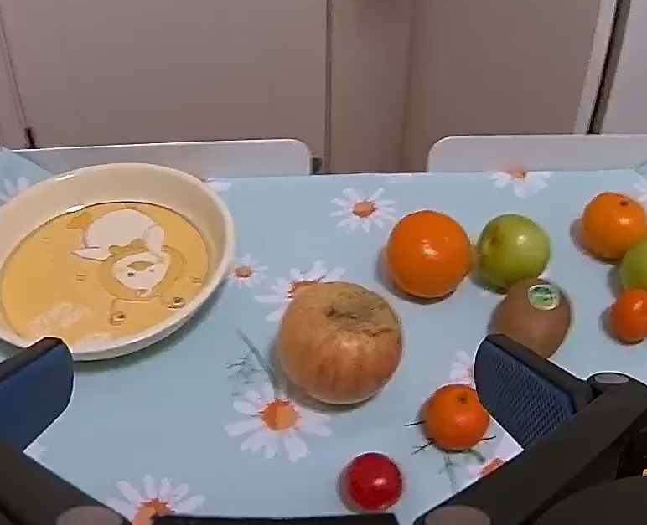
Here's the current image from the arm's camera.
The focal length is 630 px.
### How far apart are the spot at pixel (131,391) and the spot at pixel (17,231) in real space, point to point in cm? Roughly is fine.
18 centimeters

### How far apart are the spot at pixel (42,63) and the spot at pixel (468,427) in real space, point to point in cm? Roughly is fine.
135 centimeters

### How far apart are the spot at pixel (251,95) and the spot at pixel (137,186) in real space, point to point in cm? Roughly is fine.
100 centimeters

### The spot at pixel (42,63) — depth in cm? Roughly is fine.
132 centimeters

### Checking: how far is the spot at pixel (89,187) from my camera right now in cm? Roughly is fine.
49 centimeters

